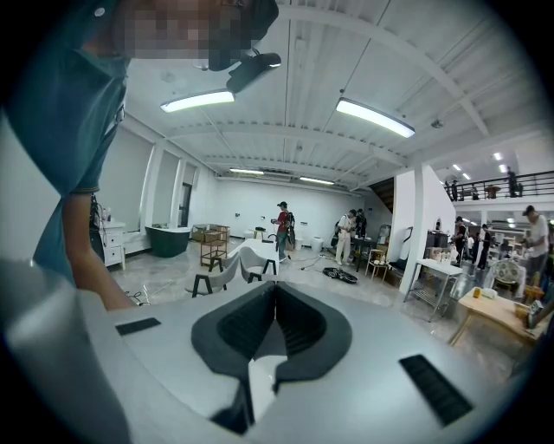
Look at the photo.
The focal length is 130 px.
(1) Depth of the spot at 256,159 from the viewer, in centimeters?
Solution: It's roughly 389.9cm from the lens.
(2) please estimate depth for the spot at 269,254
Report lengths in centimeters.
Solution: I'd estimate 209.2cm.
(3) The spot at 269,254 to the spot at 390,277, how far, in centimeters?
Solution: About 287.2cm.
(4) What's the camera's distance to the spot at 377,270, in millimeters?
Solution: That's 2719mm.
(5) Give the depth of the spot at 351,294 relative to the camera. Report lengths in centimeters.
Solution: Approximately 199.7cm.
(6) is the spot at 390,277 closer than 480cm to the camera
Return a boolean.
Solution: True
